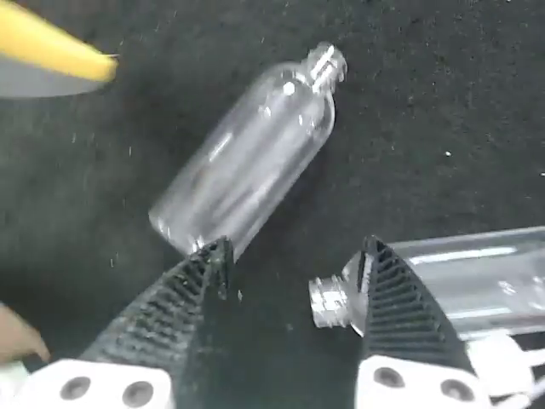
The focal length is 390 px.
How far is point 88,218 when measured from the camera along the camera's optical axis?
200mm

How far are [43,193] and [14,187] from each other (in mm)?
17

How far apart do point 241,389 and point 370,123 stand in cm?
14.5

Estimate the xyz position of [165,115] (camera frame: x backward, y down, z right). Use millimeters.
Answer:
(-205, -45, -54)

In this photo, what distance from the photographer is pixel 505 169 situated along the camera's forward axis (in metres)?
0.188

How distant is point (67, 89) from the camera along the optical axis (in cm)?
13.3

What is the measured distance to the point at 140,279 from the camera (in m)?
0.194

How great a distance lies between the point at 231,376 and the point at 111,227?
95 mm

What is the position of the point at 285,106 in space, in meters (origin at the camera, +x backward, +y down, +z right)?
(-0.185, -0.045, 0.009)

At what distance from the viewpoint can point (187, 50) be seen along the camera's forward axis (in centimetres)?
20.9

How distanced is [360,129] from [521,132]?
0.253 feet

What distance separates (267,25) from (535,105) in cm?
14.1

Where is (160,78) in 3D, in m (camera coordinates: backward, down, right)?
(-0.208, -0.065, -0.057)

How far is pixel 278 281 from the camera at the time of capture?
190 mm

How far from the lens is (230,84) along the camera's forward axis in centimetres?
20.5

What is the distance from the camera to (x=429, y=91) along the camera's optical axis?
0.196 metres

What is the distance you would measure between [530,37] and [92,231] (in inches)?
9.61

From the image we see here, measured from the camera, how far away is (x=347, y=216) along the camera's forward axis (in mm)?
191
